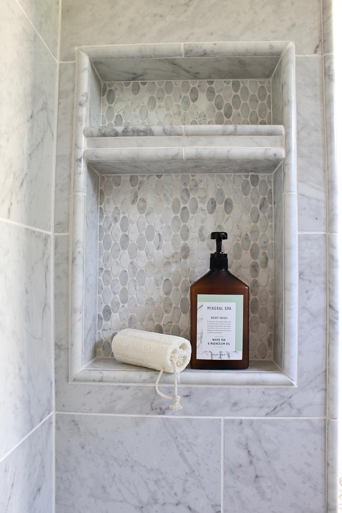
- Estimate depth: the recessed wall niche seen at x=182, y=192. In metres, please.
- 0.774 m.
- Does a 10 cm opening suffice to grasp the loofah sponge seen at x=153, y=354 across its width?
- Yes.
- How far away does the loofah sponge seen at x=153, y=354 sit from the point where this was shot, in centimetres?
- 64.6 cm.
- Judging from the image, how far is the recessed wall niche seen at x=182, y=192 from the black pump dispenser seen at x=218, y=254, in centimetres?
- 14.5 cm.
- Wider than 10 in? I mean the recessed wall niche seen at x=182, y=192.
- Yes.
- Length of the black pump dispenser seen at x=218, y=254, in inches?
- 2.4 in.
